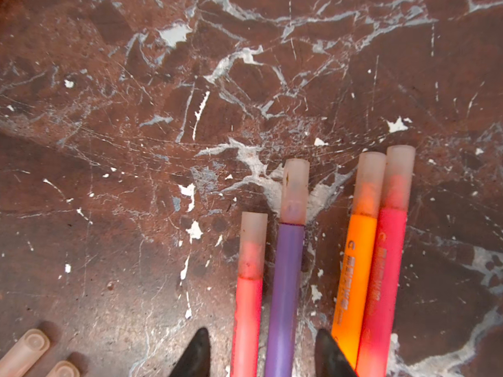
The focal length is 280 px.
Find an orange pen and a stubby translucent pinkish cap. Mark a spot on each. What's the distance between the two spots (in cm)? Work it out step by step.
Orange pen: at (354, 277), depth ≈ 15.4 cm
Stubby translucent pinkish cap: at (400, 155), depth ≈ 16.1 cm
Difference in the image plane ≈ 7.1 cm
Depth difference = 16.1 - 15.4 = 0.7 cm
Straight-line distance = √(difference in the image plane² + depth difference²) = √(7.1² + 0.7²) = 7.1 cm
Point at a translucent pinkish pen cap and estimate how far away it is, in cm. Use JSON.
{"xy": [30, 347], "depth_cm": 16.0}
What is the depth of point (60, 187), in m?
0.180
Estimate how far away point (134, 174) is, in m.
0.178
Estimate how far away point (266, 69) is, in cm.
18.2
